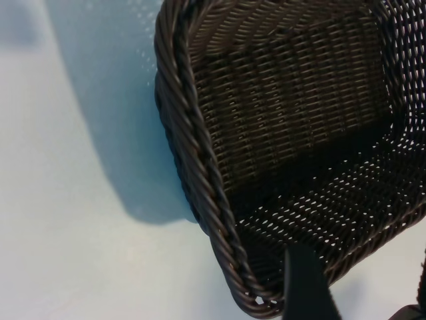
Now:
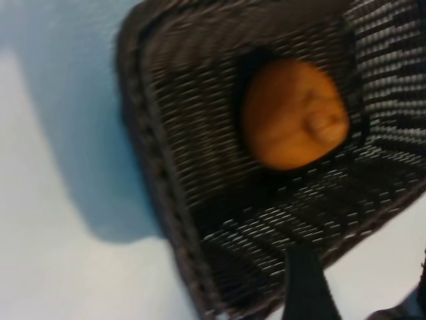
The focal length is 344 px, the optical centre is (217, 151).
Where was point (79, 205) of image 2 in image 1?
[115, 186]
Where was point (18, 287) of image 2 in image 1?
[57, 264]
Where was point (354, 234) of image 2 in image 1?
[389, 226]
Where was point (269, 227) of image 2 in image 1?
[301, 215]
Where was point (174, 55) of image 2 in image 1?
[211, 39]
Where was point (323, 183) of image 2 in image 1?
[357, 174]
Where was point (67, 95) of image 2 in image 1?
[107, 78]
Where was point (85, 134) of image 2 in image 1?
[123, 117]
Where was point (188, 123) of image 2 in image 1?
[221, 109]
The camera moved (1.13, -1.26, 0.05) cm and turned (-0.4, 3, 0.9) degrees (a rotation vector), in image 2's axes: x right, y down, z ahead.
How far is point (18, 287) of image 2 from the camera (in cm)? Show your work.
Same point in image 1: (57, 264)
Lens distortion: small
Corrected for the turn = (57, 264) rotated by (0.4, -3, -0.9) degrees = (37, 267)
Shift in y = 267 - 287 = -20 px
Pixels from centre = 267 - 151 = 116 px
Depth = (focal length * move down - pixels from centre * move ahead) / shift = (344 * (-1.26) - 116 * 0.05) / (-20) = (-433.44 - 5.8) / (-20) = -439.24 / (-20) = 22.0 cm
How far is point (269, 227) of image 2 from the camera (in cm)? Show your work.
Same point in image 1: (301, 215)
Lens distortion: small
Corrected for the turn = (301, 215) rotated by (0.4, -3, -0.9) degrees = (283, 211)
Shift in y = 211 - 227 = -16 px
Pixels from centre = 211 - 151 = 60 px
Depth = (focal length * move down - pixels from centre * move ahead) / shift = (344 * (-1.26) - 60 * 0.05) / (-16) = (-433.44 - 3) / (-16) = -436.44 / (-16) = 27.3 cm
